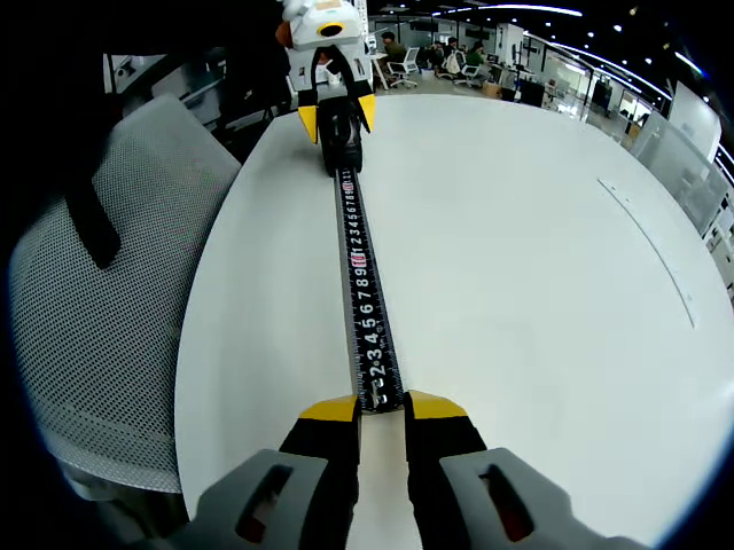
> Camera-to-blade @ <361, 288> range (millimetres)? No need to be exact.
156
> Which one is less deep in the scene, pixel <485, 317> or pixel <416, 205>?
pixel <485, 317>
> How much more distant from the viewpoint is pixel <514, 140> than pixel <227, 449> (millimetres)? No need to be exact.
215
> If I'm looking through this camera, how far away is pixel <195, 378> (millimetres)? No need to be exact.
135
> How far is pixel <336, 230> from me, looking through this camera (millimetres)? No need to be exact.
206
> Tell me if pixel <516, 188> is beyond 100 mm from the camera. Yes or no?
Yes
